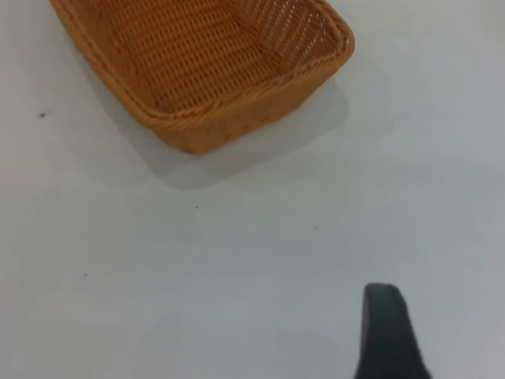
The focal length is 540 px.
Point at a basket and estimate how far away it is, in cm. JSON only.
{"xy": [208, 54], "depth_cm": 53.8}
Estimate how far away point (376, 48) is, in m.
0.566
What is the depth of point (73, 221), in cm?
45.0
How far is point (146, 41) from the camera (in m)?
0.541
